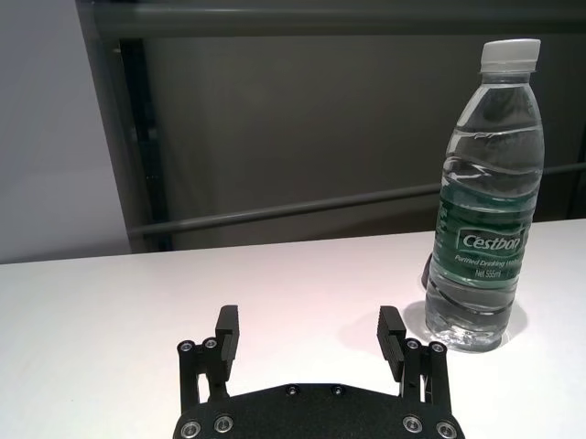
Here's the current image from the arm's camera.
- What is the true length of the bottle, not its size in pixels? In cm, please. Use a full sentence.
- Tip to tip, the bottle measures about 22.2 cm.
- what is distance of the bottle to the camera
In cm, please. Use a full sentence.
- In camera coordinates, the bottle has a depth of 23.8 cm.
